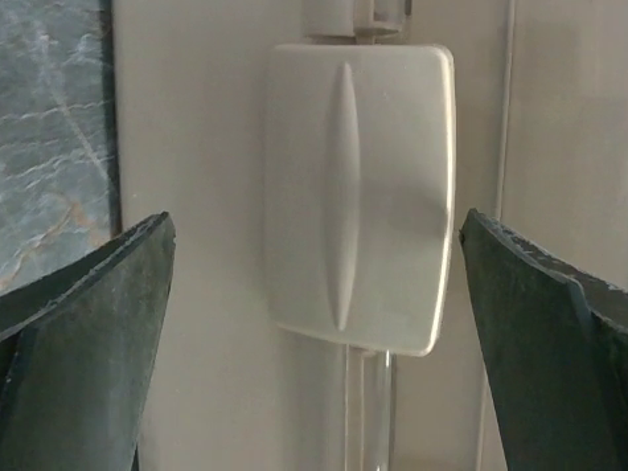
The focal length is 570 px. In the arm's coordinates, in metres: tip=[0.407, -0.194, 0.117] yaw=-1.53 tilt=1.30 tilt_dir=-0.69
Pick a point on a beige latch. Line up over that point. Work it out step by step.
Beige latch: pixel (358, 200)
Going straight down, the gripper lands at: (22, 202)
Offset right in the image ~ 0.014 m
Offset up in the image ~ 0.005 m
Image right, in the arm's axes = (cos(yaw), sin(yaw)) = (cos(-1.53), sin(-1.53)) = (0.041, -0.999)
Image up, in the arm's axes = (-sin(yaw), cos(yaw)) = (0.999, 0.041)
Move = offset right * image right + offset up * image up = 0.014 * (0.041, -0.999) + 0.005 * (0.999, 0.041) = (0.006, -0.014) m
New position = tip + move = (0.407, -0.194) + (0.006, -0.014) = (0.413, -0.208) m
Length of the move = sqrt(0.006**2 + (-0.014)**2) = 0.015 m
Already lined up (within 0.02 m)? 0.015 < 0.02, so yes
